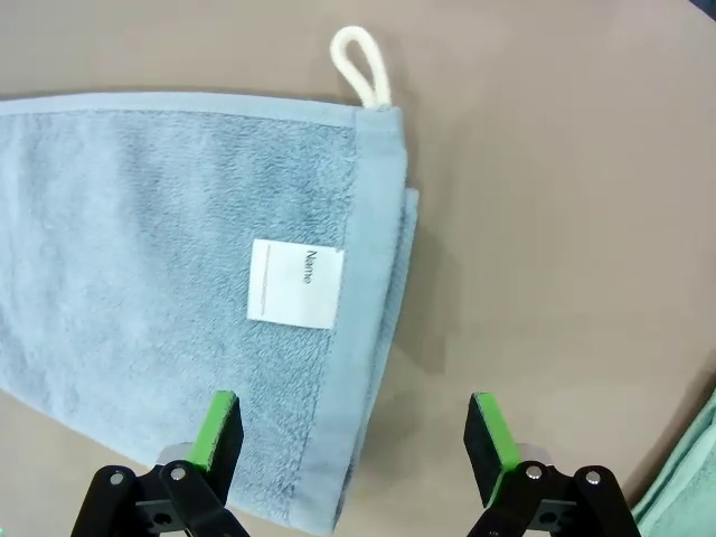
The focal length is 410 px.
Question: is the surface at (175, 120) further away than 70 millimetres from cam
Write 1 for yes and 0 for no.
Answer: 1

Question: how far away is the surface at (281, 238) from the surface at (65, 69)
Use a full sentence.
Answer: Taking depth into account, the surface at (65, 69) and the surface at (281, 238) are 139 millimetres apart.

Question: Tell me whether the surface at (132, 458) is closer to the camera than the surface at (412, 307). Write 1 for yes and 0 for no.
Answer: 0

